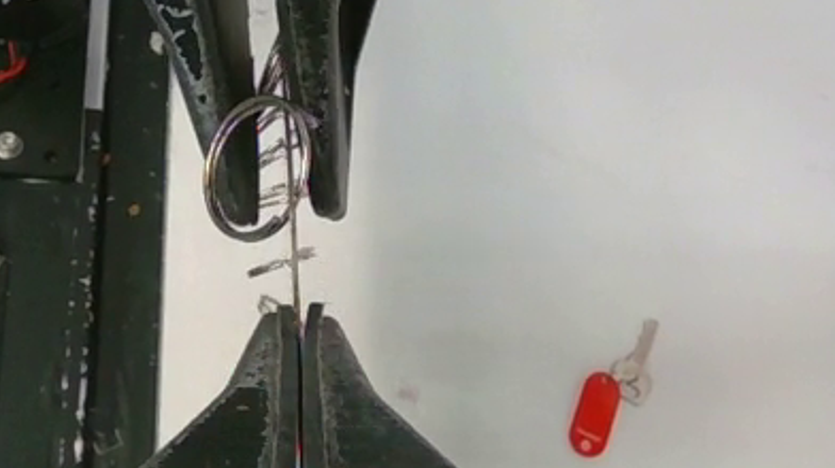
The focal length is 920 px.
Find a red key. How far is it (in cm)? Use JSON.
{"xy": [599, 396], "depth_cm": 51.0}
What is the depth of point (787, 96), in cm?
62.6
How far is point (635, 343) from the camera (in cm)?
53.1
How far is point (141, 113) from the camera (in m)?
0.51
